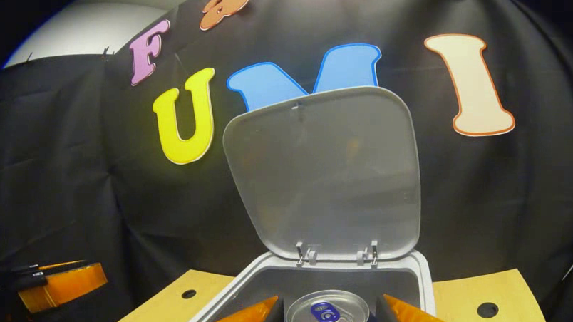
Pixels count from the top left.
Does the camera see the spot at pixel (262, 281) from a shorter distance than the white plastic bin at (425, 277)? No.
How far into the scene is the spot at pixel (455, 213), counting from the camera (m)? The spot at pixel (455, 213) sits about 0.379 metres away.
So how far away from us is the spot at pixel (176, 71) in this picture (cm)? 62.9 centimetres or so.
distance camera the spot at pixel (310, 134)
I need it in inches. Depth: 8.2 inches.
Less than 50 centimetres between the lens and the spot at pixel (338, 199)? Yes.
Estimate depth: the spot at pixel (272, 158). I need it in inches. Roughly 9.1 inches from the viewpoint.
